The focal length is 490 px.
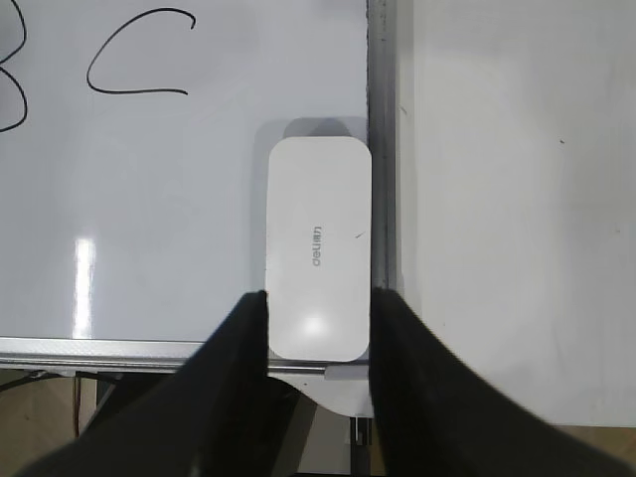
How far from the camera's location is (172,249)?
327mm

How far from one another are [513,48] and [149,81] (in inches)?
9.44

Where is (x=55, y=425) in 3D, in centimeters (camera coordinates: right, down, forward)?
(-62.9, 48.8, 116.5)

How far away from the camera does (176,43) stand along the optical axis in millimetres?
329

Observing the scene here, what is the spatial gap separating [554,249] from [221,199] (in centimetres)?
21.6

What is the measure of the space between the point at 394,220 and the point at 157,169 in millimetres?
161

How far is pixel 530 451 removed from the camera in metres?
0.06

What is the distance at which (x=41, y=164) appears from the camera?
339 millimetres

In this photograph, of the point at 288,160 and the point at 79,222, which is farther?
the point at 79,222

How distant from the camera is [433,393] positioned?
7.6 cm

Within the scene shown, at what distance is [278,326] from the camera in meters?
0.28

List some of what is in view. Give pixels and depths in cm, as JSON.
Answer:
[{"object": "eraser", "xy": [318, 219], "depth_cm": 28.4}]

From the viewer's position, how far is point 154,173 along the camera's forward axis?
329mm

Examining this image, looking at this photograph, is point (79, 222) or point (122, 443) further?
point (79, 222)

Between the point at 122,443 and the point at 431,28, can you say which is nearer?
the point at 122,443

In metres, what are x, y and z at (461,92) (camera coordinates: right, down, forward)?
(0.092, -0.083, 0.317)

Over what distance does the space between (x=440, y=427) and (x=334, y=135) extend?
0.26 m

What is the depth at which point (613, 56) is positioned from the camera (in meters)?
0.31
